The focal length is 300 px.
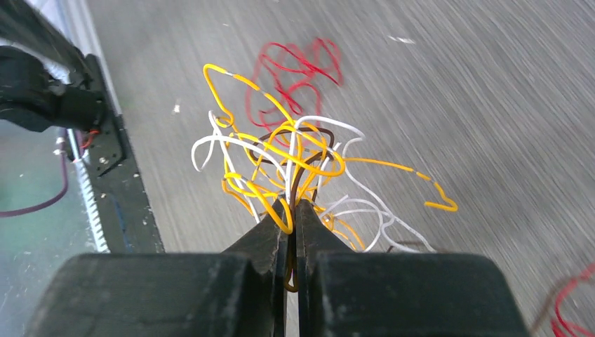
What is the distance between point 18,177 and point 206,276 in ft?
2.458

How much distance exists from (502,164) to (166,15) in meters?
0.459

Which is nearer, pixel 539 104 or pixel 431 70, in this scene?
pixel 539 104

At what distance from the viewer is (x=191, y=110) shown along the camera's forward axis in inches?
15.71

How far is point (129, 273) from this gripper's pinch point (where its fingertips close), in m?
0.118

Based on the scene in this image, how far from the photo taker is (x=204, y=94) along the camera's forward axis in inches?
15.41

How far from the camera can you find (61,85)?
41.2 cm

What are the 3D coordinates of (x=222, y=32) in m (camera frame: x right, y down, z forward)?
(-0.098, -0.175, 0.386)

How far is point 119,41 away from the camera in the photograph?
0.475m

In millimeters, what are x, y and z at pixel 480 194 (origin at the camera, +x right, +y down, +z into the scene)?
(152, 21, 254)

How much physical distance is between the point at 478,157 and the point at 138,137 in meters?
0.430

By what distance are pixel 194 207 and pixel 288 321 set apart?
17.9cm

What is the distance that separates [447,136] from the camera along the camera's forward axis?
0.268m

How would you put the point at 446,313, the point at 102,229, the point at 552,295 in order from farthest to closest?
the point at 102,229 → the point at 552,295 → the point at 446,313

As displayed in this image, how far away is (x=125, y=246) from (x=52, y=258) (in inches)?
7.29

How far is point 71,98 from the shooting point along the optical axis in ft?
1.378

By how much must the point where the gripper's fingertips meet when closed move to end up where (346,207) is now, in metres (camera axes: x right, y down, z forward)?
(0.050, 0.021, 0.152)

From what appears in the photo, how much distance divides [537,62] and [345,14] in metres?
0.179

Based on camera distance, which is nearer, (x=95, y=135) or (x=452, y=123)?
(x=452, y=123)

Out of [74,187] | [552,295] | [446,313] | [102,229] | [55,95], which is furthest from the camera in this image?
[74,187]

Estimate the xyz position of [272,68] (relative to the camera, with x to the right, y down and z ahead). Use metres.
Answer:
(-0.031, -0.117, 0.350)

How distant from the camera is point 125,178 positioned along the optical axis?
44.3cm

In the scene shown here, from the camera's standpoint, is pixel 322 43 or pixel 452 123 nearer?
pixel 452 123

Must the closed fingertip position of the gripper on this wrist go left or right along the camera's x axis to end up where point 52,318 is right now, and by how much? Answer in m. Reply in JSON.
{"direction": "left", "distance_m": 0.022}

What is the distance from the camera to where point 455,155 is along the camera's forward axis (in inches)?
10.40

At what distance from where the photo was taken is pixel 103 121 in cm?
46.1

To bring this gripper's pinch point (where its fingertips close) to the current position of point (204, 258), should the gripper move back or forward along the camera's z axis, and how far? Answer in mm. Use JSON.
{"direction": "back", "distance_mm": 115}
